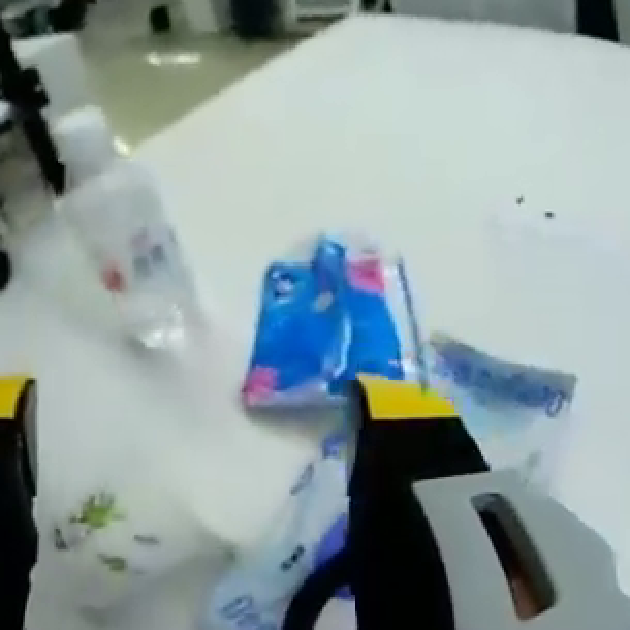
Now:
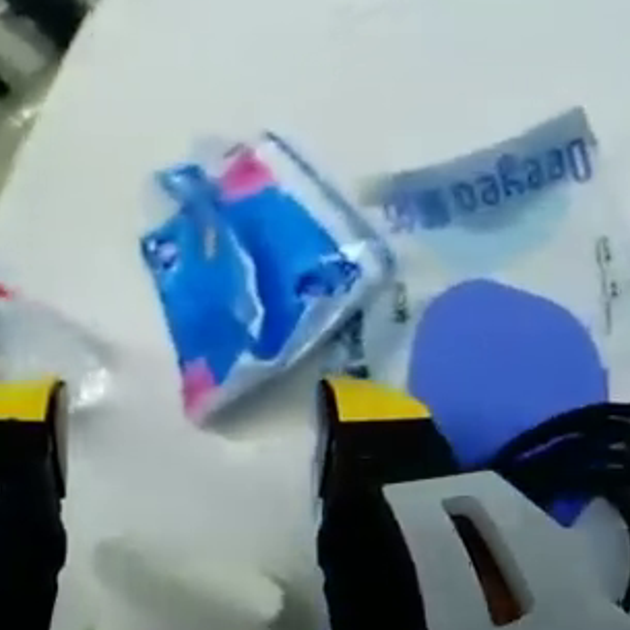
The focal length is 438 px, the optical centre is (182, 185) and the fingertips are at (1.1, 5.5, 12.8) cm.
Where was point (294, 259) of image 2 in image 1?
[372, 349]
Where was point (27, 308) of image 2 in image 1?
[179, 265]
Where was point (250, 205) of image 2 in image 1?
[363, 298]
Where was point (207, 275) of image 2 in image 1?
[309, 321]
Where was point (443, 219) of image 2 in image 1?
[464, 383]
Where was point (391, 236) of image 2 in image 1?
[431, 372]
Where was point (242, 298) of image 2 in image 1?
[334, 352]
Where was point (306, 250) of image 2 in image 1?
[382, 349]
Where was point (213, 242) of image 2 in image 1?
[327, 304]
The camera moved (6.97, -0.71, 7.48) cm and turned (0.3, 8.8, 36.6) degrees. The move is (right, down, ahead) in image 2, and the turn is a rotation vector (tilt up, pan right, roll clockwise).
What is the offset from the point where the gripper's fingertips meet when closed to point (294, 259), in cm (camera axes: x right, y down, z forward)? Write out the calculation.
Same point in image 1: (372, 349)
Lens distortion: too large to triangulate
Depth: about 17.4 cm
Right of the camera: about 4.6 cm
Down from the camera: about 3.0 cm
From the fingertips = (right, down, depth) - fingertips = (4.6, 3.0, 17.4) - (1.1, 5.5, 12.8) = (3.5, -2.5, 4.6) cm
Is that point where the fingertips would close? no
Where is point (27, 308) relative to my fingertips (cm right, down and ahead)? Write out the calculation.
Same point in image 1: (179, 265)
Lens distortion: too large to triangulate
Depth: about 21.0 cm
Right of the camera: about -8.0 cm
Down from the camera: about 6.4 cm
From the fingertips = (right, down, depth) - fingertips = (-8.0, 6.4, 21.0) - (1.1, 5.5, 12.8) = (-9.1, 0.9, 8.2) cm
Is that point where the fingertips would close? no
